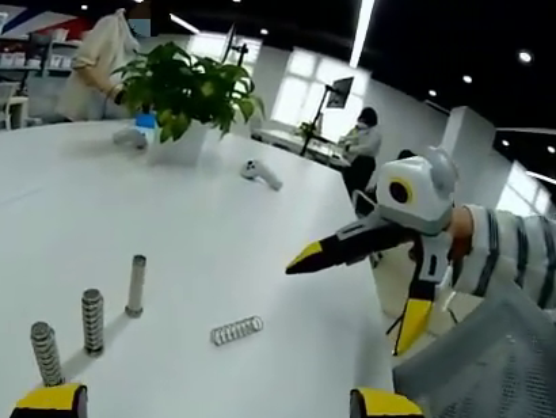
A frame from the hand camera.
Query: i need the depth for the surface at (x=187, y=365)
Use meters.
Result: 0.188m
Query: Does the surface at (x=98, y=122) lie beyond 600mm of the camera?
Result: yep
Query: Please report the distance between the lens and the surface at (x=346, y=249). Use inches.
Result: 11.9in
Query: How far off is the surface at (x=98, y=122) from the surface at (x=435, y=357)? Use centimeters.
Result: 142.8cm
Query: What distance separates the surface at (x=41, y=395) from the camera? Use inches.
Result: 2.3in
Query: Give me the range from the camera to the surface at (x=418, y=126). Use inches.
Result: 201.1in
